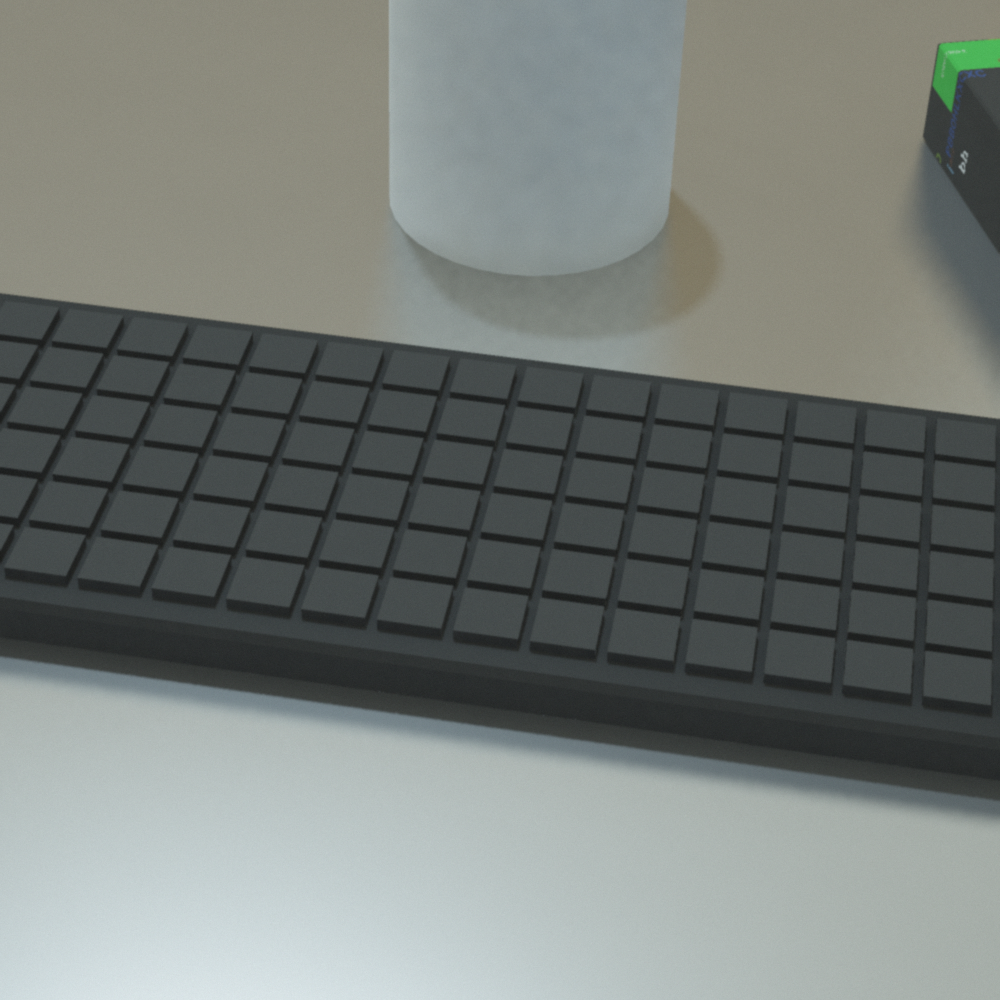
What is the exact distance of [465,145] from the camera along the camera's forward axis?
2.291 ft

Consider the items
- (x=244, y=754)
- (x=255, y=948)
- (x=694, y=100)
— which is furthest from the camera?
(x=694, y=100)

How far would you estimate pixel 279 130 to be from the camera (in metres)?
0.784

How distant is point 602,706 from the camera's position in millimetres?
566

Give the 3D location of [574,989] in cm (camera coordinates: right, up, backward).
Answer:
(1.6, -10.6, -50.9)

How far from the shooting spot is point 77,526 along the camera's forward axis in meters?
0.598

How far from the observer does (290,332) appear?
0.671 meters

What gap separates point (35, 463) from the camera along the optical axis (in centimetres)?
61.7

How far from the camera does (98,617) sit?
0.578 meters

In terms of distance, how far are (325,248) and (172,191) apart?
0.195 feet

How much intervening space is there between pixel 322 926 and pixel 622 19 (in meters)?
0.288

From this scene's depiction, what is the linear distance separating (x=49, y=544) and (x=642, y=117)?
8.99 inches

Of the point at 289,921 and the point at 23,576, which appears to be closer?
the point at 289,921

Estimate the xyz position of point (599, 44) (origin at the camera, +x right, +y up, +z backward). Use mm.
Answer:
(29, 131, -675)

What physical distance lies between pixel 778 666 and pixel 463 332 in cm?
17.8

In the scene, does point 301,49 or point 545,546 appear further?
point 301,49

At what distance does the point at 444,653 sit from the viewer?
56.9 cm

